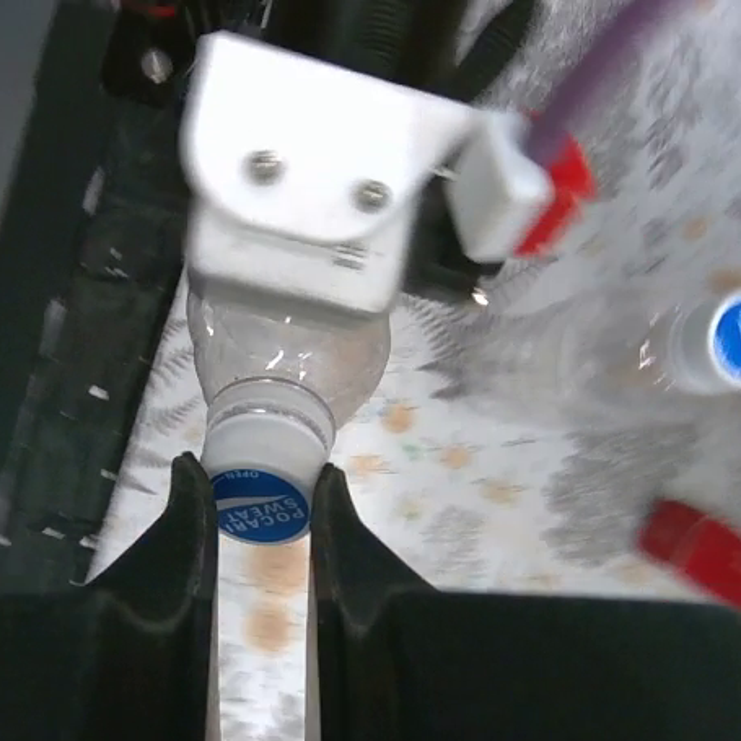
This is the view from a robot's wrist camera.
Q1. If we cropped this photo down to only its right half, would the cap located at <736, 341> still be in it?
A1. Yes.

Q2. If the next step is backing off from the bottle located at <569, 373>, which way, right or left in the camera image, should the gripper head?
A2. Left.

